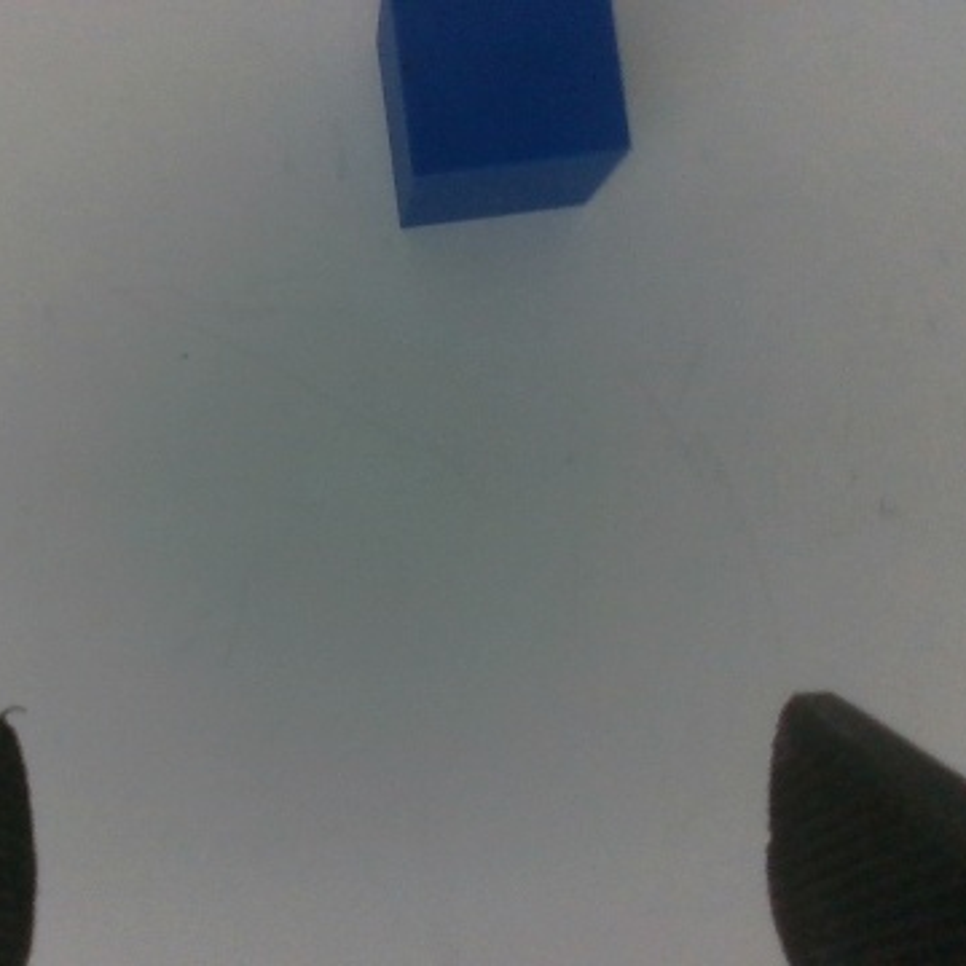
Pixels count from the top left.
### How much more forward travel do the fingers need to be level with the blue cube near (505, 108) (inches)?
7.0

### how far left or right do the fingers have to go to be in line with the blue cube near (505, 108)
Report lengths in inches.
right by 1.1

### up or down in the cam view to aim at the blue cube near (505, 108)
up

